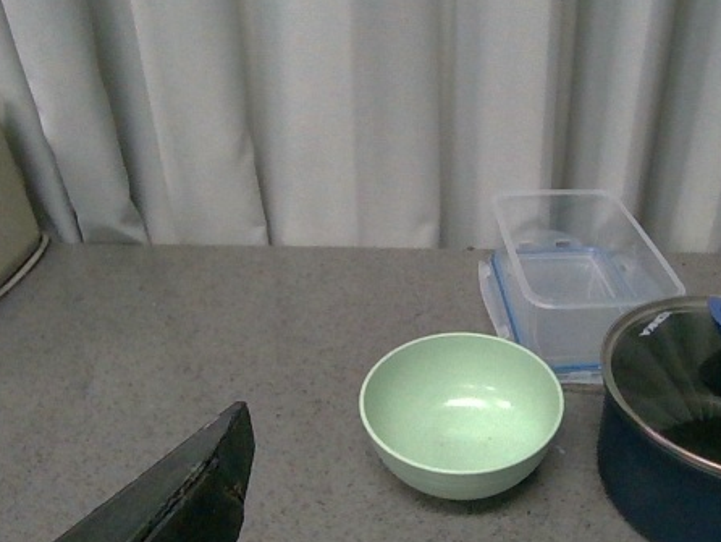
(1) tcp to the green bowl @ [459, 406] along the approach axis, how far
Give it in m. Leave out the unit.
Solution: 0.289
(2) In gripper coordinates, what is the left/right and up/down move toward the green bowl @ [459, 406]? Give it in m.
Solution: 0.003 to the left, 0.255 down
